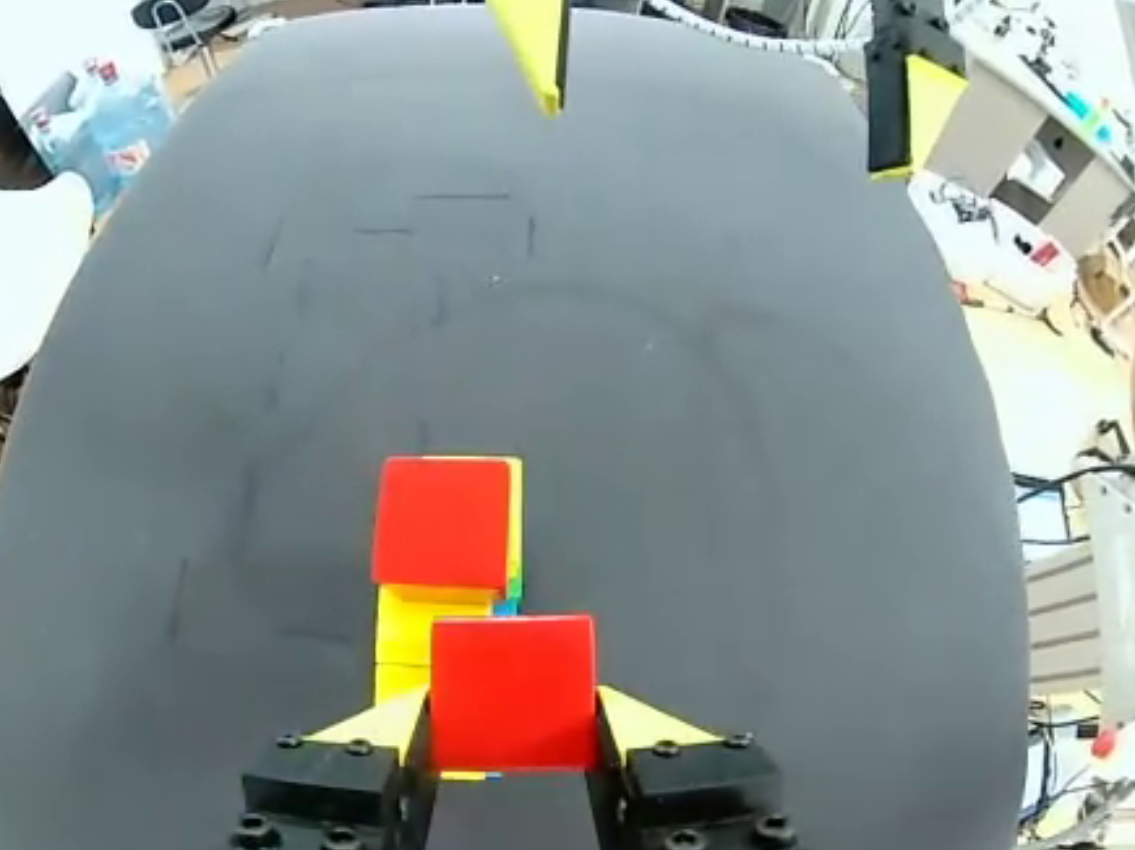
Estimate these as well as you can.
Q1. For a two-finger grasp, how wide is the red cube located at (x=512, y=694)?
A. 0.057 meters
B. 0.031 meters
C. 0.105 meters
D. 0.192 meters
A1. B

Q2. From this vantage point, how far off is the red cube located at (x=512, y=694)?
A. 0.098 meters
B. 0.058 meters
C. 0.168 meters
D. 0.034 meters
A2. A

